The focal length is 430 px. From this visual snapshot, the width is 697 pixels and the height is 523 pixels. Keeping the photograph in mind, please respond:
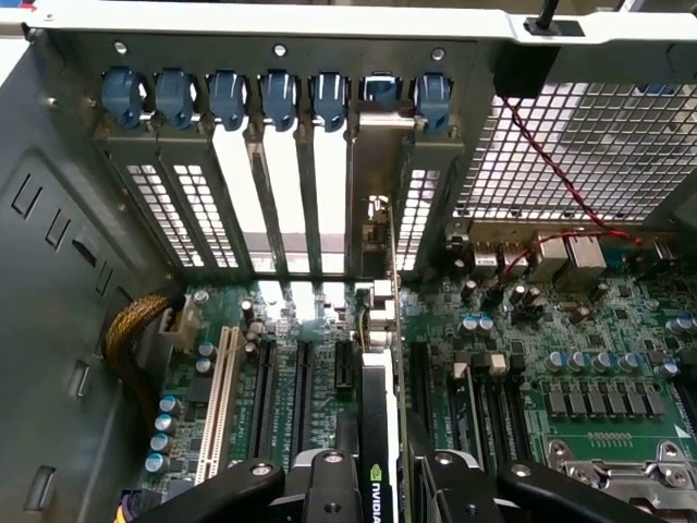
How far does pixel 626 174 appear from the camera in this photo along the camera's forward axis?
0.21 m

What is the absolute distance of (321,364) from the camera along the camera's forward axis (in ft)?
0.77

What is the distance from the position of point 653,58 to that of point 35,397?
24.4cm

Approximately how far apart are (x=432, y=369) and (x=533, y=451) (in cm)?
6.2

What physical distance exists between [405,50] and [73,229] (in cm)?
14.1

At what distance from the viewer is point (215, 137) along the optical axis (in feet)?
0.57

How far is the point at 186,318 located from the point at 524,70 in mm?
192

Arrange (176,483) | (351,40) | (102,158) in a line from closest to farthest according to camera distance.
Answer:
(351,40)
(102,158)
(176,483)

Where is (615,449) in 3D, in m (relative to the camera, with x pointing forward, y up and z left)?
(0.213, -0.092, -0.135)

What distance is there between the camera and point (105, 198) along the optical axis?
0.18 m

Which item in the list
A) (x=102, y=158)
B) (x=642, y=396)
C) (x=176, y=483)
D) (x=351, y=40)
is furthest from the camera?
(x=642, y=396)

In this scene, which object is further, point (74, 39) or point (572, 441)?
point (572, 441)

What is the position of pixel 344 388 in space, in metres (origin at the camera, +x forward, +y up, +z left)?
(0.224, -0.064, 0.002)

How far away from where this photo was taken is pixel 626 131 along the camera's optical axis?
0.19m

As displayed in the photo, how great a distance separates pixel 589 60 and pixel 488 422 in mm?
167

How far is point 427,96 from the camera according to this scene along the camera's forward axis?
0.532ft

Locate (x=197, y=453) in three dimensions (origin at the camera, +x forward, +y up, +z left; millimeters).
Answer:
(209, -92, 74)

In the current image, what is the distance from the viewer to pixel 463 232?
0.825 feet

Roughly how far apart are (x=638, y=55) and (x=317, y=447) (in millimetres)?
210

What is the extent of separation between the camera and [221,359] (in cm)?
22.4

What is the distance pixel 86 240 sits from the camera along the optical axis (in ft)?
0.57

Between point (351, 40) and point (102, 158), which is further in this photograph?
point (102, 158)

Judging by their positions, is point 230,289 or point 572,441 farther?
point 230,289
